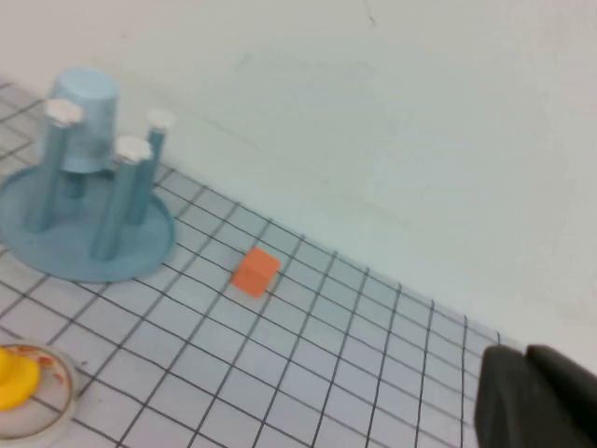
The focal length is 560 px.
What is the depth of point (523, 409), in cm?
8.5
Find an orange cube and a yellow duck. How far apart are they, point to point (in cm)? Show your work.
Orange cube: at (257, 268), depth ≈ 61.8 cm
Yellow duck: at (20, 371), depth ≈ 42.2 cm
Gap across the image ≈ 17.6 cm
Depth gap = 61.8 - 42.2 = 19.6 cm
Total distance = √(gap across the image² + depth gap²) = √(17.6² + 19.6²) = 26.3 cm
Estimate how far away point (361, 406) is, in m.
0.57
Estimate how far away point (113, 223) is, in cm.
54.7
